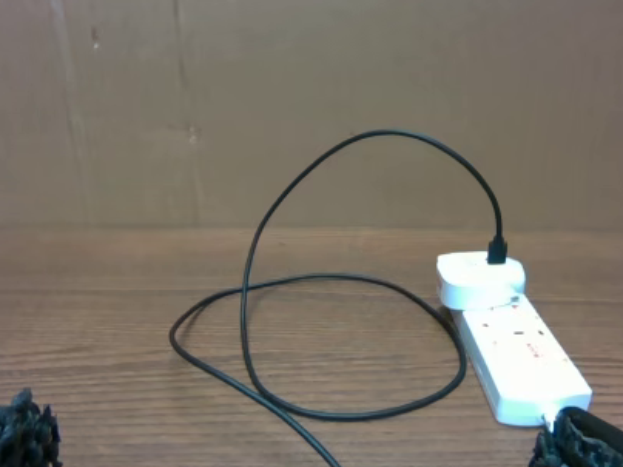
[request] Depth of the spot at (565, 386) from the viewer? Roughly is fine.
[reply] approximately 33 cm
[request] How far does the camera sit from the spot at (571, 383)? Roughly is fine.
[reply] approximately 33 cm
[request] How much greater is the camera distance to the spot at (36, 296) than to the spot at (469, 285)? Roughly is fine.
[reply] approximately 9 cm
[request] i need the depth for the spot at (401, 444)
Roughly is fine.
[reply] approximately 32 cm
